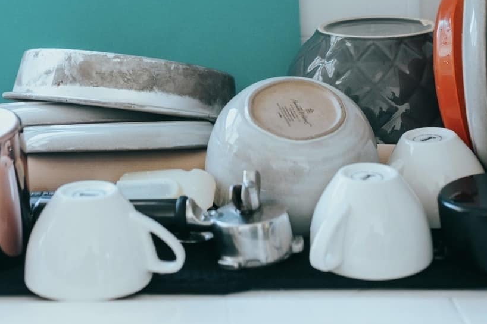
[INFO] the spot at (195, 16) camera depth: 1291 millimeters.
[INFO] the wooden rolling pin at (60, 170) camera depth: 1036 millimeters.
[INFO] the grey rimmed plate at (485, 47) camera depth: 941 millimeters.
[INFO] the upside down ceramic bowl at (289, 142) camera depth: 925 millimeters.
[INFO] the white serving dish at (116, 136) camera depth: 1027 millimeters.
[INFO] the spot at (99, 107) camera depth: 1075 millimeters.
